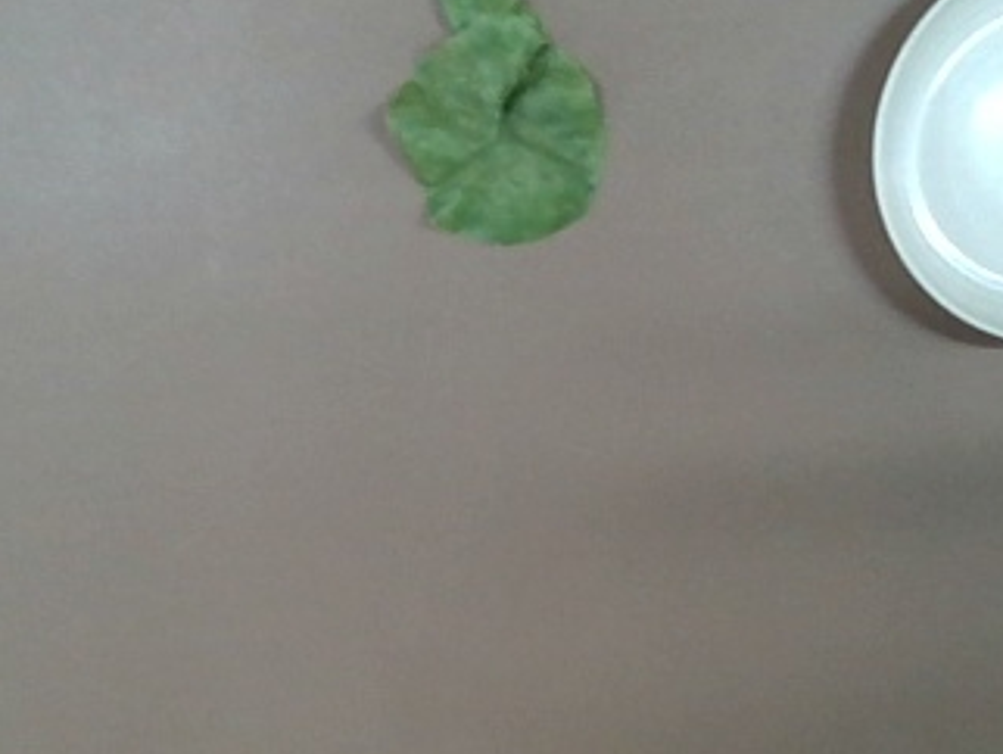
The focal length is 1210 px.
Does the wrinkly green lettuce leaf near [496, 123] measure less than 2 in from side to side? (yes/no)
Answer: No
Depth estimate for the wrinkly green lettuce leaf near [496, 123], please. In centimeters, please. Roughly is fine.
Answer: Roughly 59 cm
